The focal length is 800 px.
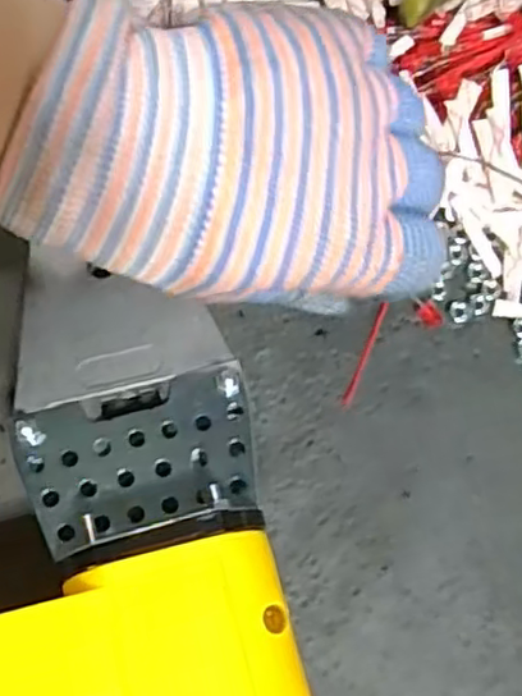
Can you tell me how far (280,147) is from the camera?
7.62 inches

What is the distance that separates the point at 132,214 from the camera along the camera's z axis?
19.4cm

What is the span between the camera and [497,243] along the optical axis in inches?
11.05

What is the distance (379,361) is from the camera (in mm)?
272

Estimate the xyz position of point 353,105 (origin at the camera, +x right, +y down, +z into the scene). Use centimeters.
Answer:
(2.3, -6.1, 19.9)

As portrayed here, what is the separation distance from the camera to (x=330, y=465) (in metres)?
0.262

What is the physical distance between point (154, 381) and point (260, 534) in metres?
0.056

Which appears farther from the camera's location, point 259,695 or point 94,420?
point 94,420

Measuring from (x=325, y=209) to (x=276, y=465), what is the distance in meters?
0.098

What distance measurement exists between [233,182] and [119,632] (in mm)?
114

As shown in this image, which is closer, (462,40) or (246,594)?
(246,594)

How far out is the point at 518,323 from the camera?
0.278 m

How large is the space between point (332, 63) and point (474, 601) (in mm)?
170

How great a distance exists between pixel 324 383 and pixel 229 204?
9.4 centimetres

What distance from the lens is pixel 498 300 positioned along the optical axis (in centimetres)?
27.8

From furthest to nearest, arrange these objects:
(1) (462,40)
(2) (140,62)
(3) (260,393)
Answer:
1. (1) (462,40)
2. (3) (260,393)
3. (2) (140,62)

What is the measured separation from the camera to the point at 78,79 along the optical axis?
0.591 ft

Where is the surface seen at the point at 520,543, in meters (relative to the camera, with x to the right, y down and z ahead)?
(0.083, 0.063, 0.263)

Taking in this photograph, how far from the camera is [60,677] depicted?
19.3 centimetres

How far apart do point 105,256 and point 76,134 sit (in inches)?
1.32

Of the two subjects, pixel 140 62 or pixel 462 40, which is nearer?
pixel 140 62

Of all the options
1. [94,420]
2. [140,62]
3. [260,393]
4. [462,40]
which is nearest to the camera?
[140,62]

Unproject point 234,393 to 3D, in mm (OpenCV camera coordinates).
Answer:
(-8, 13, 237)
